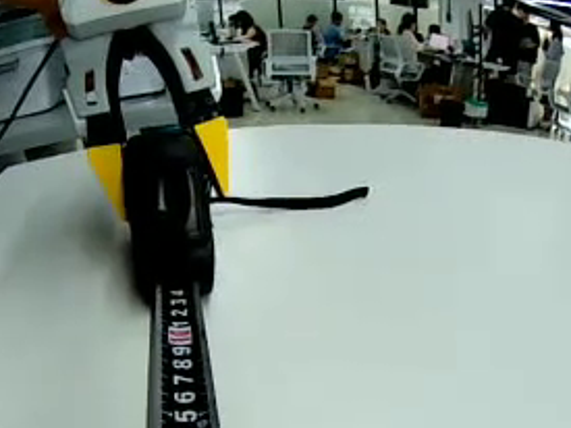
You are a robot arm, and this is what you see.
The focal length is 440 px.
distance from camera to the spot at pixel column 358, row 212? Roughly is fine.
352 millimeters or so.
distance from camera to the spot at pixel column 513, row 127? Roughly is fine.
4475 millimeters or so.
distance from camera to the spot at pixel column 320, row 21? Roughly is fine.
5976 millimeters or so.
